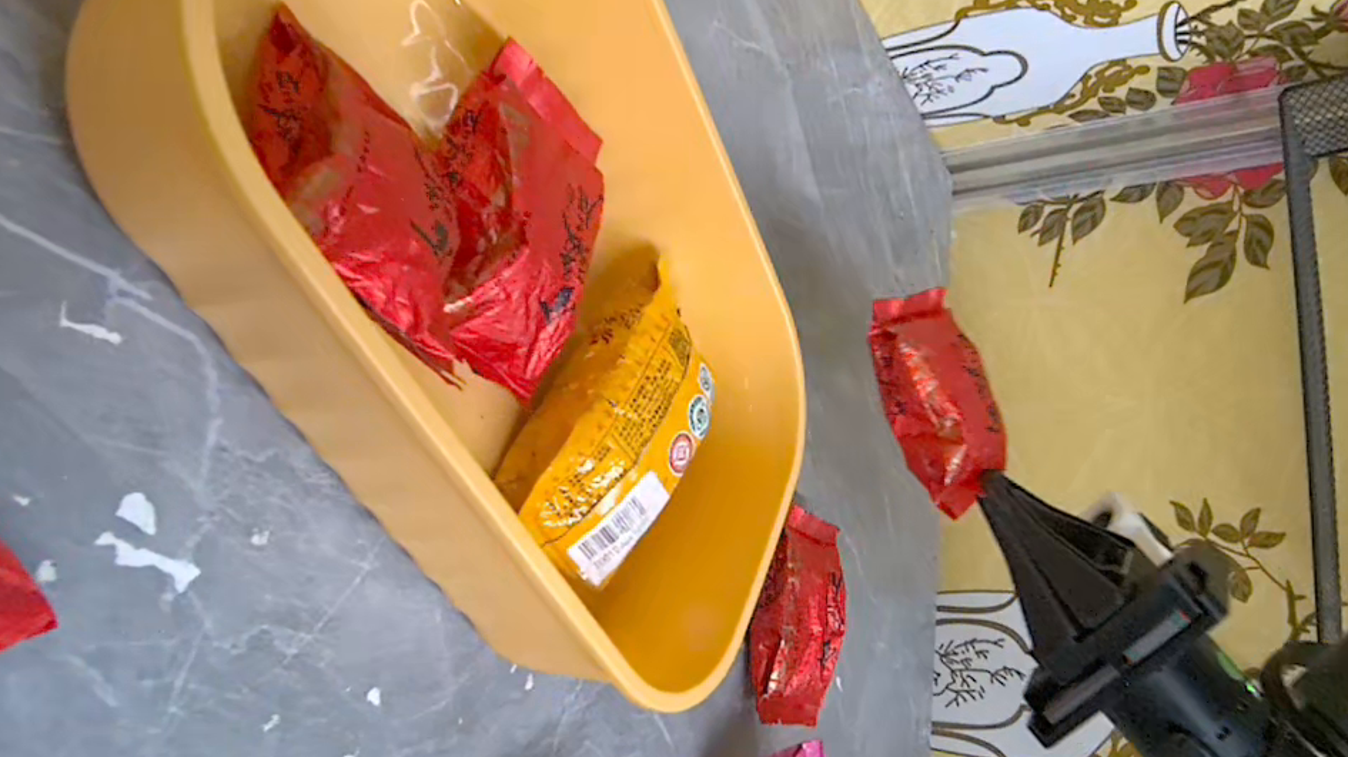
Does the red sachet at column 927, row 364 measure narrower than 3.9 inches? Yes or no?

yes

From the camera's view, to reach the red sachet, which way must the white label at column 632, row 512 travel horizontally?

right

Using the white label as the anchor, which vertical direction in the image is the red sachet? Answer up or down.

up

